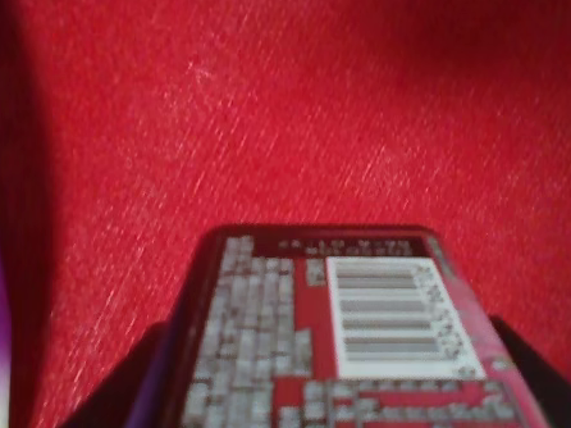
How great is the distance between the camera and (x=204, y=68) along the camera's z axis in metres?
0.243

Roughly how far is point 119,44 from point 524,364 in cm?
17.6

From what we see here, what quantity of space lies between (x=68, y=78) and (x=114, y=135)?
2.2 centimetres

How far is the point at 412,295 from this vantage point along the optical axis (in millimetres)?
102

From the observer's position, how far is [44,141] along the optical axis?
0.242 metres

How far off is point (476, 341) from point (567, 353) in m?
0.207

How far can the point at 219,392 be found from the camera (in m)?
0.083

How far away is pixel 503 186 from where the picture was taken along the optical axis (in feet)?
0.865

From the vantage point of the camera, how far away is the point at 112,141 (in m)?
0.245

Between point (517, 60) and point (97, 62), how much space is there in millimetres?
135

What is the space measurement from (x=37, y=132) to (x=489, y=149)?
14.6 centimetres

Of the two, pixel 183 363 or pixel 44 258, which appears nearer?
pixel 183 363

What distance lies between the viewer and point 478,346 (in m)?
0.092

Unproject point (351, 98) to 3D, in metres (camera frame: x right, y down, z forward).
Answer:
(0.021, -0.038, 0.251)

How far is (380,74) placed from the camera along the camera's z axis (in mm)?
250

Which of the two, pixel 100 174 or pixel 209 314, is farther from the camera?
pixel 100 174

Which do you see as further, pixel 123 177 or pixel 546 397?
pixel 123 177

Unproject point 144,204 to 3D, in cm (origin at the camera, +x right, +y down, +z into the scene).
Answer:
(-4.5, -0.3, 25.0)

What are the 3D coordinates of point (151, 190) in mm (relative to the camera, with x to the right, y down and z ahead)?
(-43, -8, 250)

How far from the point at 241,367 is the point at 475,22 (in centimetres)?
19.3

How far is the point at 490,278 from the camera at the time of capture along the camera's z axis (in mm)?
271
